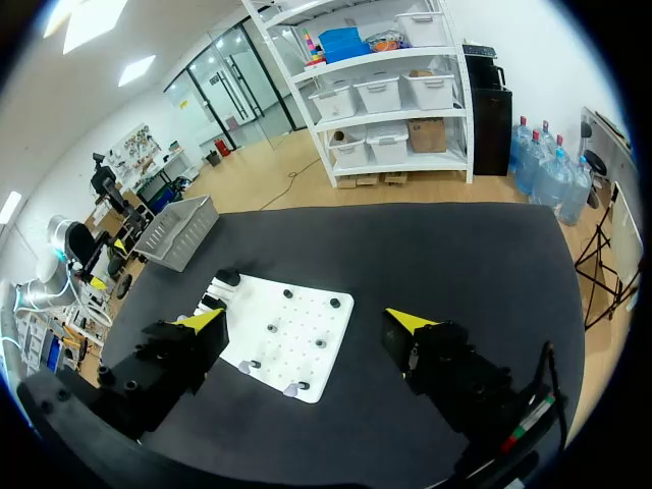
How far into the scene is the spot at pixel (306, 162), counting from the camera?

237.8 cm

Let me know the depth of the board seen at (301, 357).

25.2 cm

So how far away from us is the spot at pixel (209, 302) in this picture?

35.0 cm

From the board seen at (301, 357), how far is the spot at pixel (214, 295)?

22.9 cm

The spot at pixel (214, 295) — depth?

38.7 cm

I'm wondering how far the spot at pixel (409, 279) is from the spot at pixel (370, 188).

149.0 cm

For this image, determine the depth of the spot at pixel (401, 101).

120.4 cm

